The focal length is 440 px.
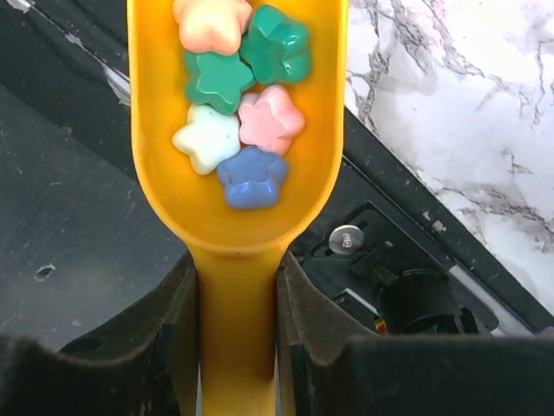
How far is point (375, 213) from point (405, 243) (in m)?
0.043

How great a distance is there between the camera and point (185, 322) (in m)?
0.098

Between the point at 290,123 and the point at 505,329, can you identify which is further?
the point at 505,329

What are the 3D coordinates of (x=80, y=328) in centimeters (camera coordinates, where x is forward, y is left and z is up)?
(42.4, 19.4, -11.9)

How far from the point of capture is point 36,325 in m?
0.420

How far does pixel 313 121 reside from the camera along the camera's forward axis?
0.131 metres

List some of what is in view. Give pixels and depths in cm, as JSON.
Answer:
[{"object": "yellow scoop", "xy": [236, 213], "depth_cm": 13.2}]

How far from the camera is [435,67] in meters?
0.305

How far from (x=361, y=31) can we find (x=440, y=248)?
202 mm

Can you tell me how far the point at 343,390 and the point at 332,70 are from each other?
98 mm

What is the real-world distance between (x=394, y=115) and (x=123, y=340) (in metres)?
0.286

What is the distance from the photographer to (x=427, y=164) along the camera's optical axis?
0.345 m

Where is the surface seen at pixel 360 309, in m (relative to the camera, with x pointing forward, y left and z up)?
(0.418, -0.079, -0.096)

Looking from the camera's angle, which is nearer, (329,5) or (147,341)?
(147,341)

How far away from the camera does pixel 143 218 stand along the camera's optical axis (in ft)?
1.177

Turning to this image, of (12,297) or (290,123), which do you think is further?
(12,297)

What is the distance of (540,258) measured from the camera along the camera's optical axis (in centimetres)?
39.8

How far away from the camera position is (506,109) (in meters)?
0.323
